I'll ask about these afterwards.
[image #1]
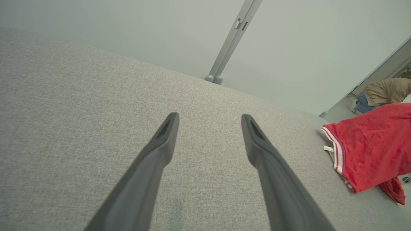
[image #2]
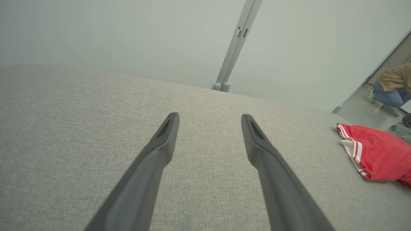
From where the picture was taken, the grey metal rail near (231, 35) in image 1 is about 24.3 in away.
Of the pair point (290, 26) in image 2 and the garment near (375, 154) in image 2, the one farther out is point (290, 26) in image 2.
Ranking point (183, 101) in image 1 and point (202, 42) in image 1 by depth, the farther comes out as point (202, 42) in image 1.
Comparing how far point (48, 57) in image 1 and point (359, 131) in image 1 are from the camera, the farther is point (359, 131) in image 1.
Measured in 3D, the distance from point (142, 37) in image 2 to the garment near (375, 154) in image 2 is 29.6 in.
